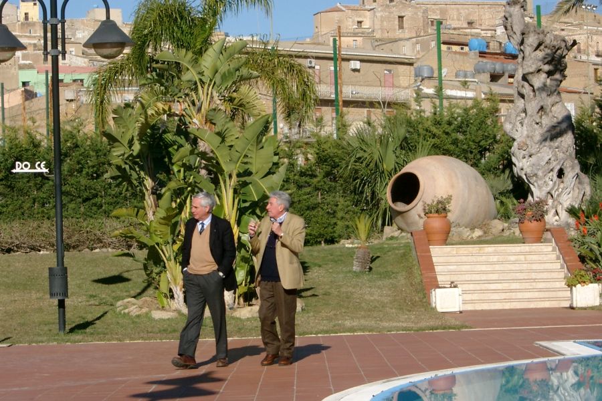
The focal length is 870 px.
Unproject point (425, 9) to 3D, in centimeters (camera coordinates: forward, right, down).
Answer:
(7575, 1085, -1675)

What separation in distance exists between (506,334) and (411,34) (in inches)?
2551

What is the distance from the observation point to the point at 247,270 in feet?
46.2

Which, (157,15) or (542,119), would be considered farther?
(542,119)

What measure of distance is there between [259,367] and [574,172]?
12.6 m

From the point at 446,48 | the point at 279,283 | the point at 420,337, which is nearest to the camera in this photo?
the point at 279,283

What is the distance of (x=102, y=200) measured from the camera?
846 inches

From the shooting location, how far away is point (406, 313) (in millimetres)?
14039

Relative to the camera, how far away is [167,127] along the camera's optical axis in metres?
14.7

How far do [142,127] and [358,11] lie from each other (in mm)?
67082

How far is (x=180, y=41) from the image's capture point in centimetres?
1655

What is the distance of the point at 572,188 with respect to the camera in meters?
19.8

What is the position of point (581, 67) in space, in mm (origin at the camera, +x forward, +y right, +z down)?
(52969, 17155, -8117)

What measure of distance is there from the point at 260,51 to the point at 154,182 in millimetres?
4548

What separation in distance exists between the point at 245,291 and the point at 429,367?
5.64 m

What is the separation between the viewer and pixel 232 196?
46.0 ft

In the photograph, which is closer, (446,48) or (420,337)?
(420,337)

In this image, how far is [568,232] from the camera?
19188 mm

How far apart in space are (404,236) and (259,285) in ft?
39.8

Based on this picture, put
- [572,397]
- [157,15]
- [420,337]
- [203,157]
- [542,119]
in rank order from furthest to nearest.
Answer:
1. [542,119]
2. [157,15]
3. [203,157]
4. [420,337]
5. [572,397]

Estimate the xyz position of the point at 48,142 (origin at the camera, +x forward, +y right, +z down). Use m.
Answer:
(22.34, -6.51, -1.51)

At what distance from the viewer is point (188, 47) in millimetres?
16594

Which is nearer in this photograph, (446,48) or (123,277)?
(123,277)
